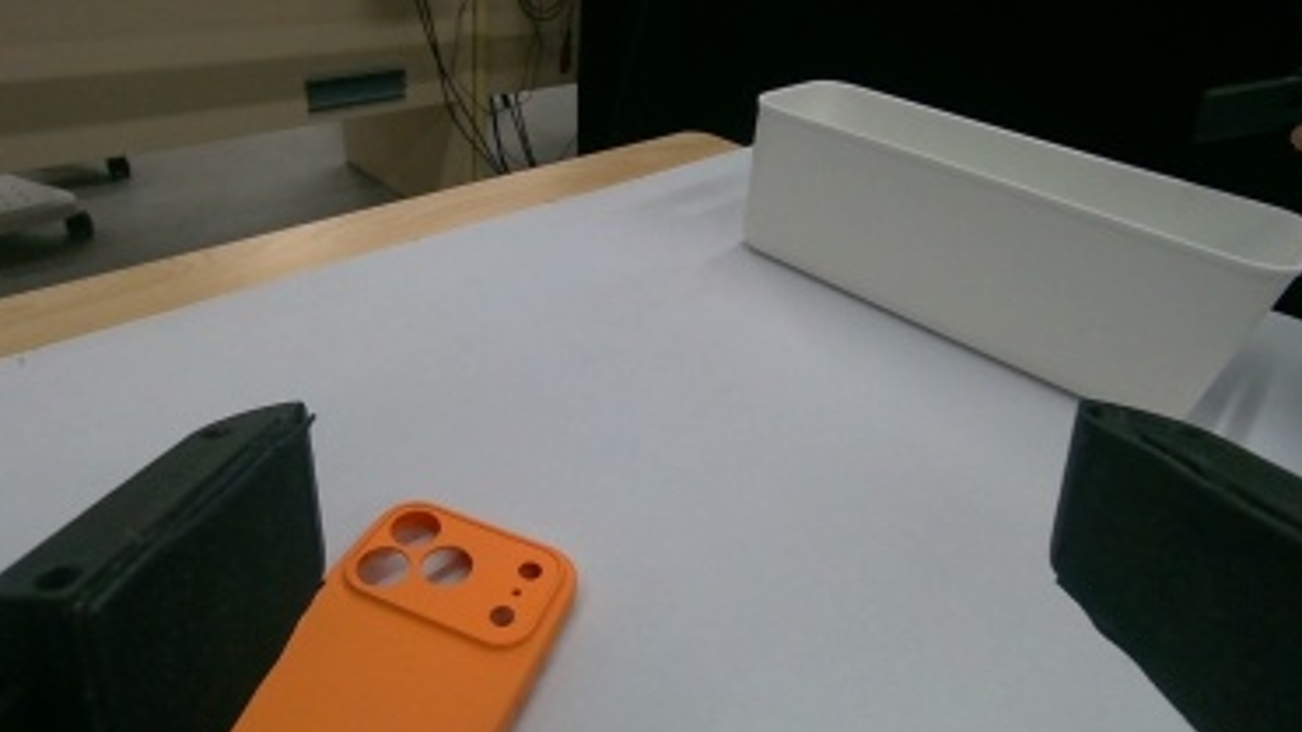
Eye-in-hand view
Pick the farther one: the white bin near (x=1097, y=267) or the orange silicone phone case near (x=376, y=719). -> the white bin
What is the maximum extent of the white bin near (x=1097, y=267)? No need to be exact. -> around 10 in
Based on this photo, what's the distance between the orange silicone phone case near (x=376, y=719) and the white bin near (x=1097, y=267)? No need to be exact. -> around 14 in
